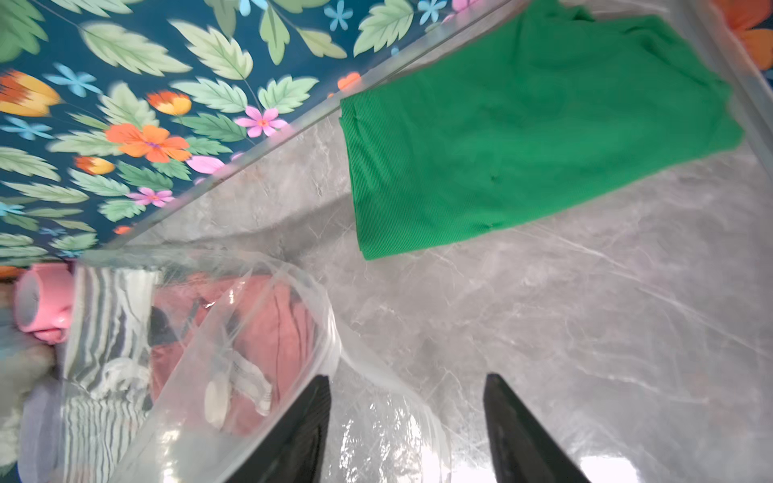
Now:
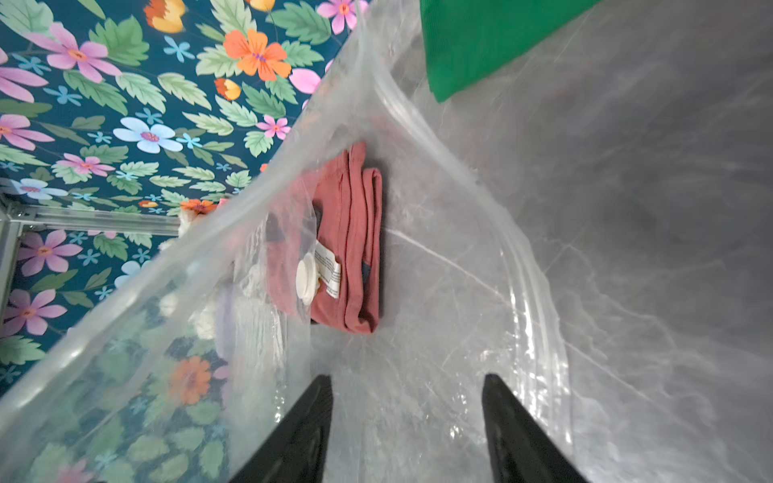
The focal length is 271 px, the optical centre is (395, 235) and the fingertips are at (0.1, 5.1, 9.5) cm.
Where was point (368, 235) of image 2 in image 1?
[301, 359]
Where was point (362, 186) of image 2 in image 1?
[293, 316]
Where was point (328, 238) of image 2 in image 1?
[251, 352]
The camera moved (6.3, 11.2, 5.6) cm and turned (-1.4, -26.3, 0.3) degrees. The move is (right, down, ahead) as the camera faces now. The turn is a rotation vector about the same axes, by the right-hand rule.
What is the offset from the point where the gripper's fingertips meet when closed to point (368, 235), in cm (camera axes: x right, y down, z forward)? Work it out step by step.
In image 1: (301, 359)
Lens distortion: small, but non-square pixels can throw off triangulation
Depth by eye ≈ 26.3 cm
Right of the camera = (x - centre x) · depth / focal length = (368 - 395) · 26.3 / 271 = -2.6 cm
Down from the camera = (y - centre y) · depth / focal length = (235 - 235) · 26.3 / 271 = 0.0 cm
From the fingertips = (right, down, depth) - fingertips = (-2.6, 0.0, 26.3) - (0.1, 5.1, 9.5) = (-2.7, -5.1, 16.8) cm
Between the fingers? no
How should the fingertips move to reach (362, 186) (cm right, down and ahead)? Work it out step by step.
In image 1: (293, 316)
Lens distortion: small, but non-square pixels can throw off triangulation
Depth by eye ≈ 26.8 cm
Right of the camera ≈ -3.3 cm
Down from the camera ≈ -4.5 cm
From the fingertips = (right, down, depth) - fingertips = (-3.3, -4.5, 26.8) - (0.1, 5.1, 9.5) = (-3.4, -9.6, 17.3) cm
Between the fingers? no
